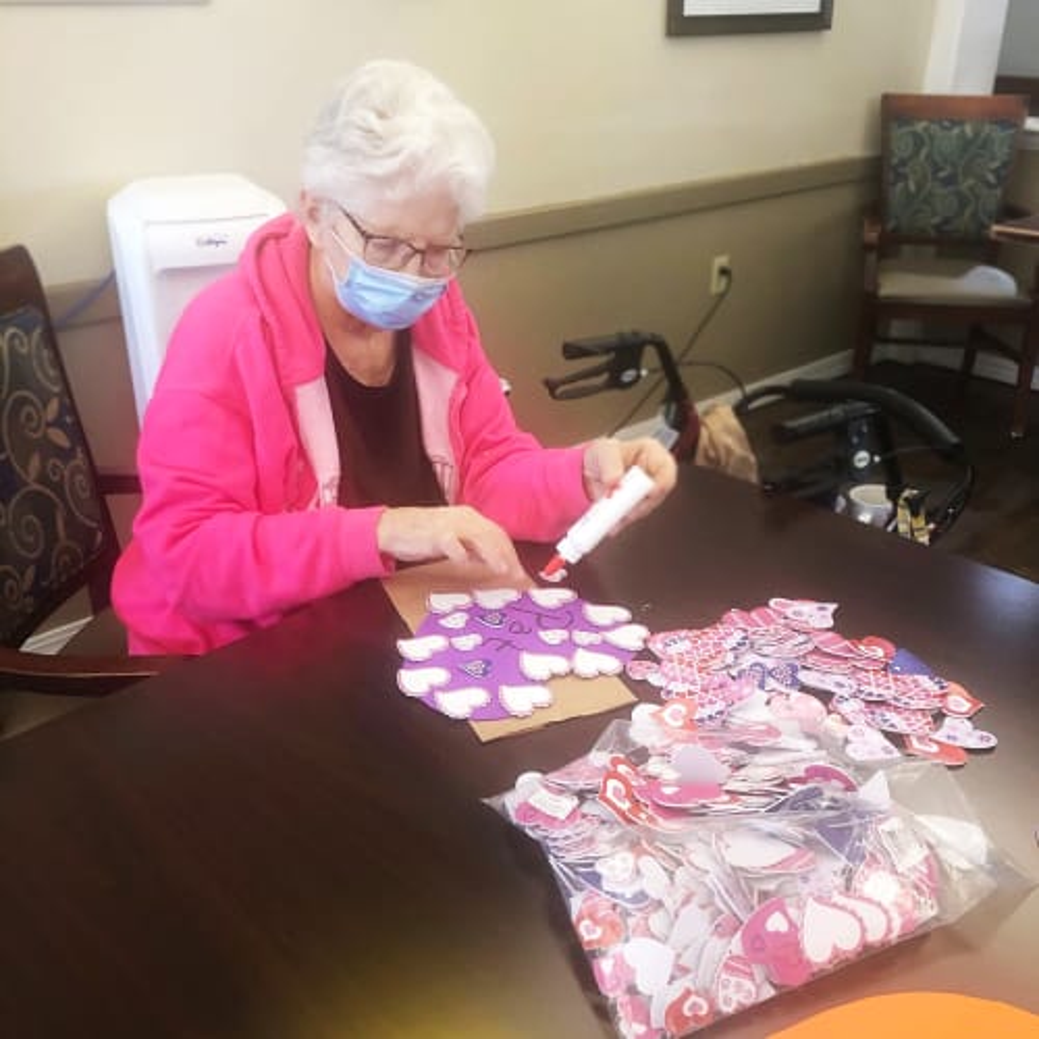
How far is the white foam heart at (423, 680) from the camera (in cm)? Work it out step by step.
Endpoints: (396, 681), (449, 679)
Physical size: about 5.1 cm
Size in the image = sqrt((449 - 396)^2 + (681 - 679)^2) = 53 px
Focal length: about 1050 px
Distance = focal length * physical size / size in the image = 1050 * 5.1 / 53 = 101.0 cm
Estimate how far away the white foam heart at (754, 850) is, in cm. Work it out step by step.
Endpoints: (723, 835), (797, 856)
Physical size: about 5.4 cm
Size in the image = sqrt((797 - 723)^2 + (856 - 835)^2) = 77 px
Distance = focal length * physical size / size in the image = 1050 * 5.4 / 77 = 73.6 cm
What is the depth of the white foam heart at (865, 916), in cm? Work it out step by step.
Endpoints: (838, 894), (881, 942)
Physical size: about 4.4 cm
Size in the image = sqrt((881 - 838)^2 + (942 - 894)^2) = 64 px
Distance = focal length * physical size / size in the image = 1050 * 4.4 / 64 = 72.2 cm
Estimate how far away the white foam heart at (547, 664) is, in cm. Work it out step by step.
Endpoints: (519, 665), (570, 670)
Physical size: about 5.0 cm
Size in the image = sqrt((570 - 519)^2 + (670 - 665)^2) = 51 px
Distance = focal length * physical size / size in the image = 1050 * 5.0 / 51 = 102.9 cm
